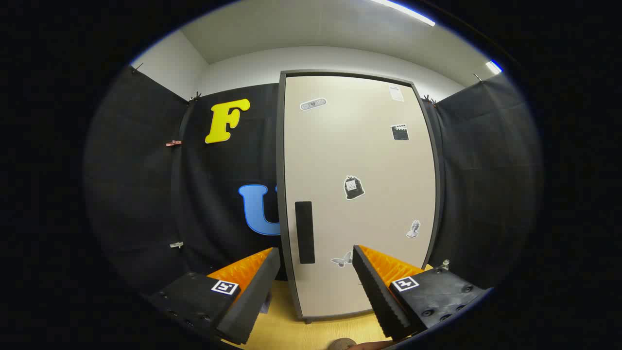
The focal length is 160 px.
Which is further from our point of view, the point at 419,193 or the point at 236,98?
the point at 236,98

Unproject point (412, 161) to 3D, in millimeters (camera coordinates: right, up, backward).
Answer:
(229, 53, -322)

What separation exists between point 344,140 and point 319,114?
0.286 ft

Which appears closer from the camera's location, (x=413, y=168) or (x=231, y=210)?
(x=413, y=168)

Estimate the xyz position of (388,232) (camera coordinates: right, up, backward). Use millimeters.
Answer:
(168, -135, -320)

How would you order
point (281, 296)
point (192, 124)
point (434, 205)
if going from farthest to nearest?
1. point (192, 124)
2. point (281, 296)
3. point (434, 205)

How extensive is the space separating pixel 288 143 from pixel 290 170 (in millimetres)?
66

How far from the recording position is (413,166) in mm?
322

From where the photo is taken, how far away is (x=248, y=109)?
76.8cm

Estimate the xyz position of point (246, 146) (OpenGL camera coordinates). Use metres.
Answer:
(-0.363, 0.210, -0.766)

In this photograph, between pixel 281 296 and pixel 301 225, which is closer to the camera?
pixel 301 225

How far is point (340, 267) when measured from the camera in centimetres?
32.1

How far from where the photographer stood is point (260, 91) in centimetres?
77.6

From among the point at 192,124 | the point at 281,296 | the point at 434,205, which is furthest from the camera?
the point at 192,124

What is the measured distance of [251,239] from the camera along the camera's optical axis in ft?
2.446

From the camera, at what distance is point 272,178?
0.773 meters

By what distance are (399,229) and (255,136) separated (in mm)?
795

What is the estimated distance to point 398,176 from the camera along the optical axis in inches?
12.68

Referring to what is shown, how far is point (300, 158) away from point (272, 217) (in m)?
0.547

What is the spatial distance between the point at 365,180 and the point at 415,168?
135 mm

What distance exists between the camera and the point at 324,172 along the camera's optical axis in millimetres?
324

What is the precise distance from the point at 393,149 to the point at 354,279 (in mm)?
374

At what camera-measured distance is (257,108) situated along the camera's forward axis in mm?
773
